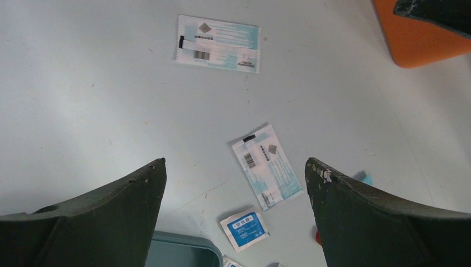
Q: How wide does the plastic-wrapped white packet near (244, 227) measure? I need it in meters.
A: 0.048 m
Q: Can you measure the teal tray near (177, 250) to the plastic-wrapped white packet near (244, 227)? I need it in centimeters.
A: 8.5 cm
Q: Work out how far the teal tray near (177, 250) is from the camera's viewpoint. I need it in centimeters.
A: 28.3 cm
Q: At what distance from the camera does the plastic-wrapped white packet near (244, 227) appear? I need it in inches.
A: 11.8 in
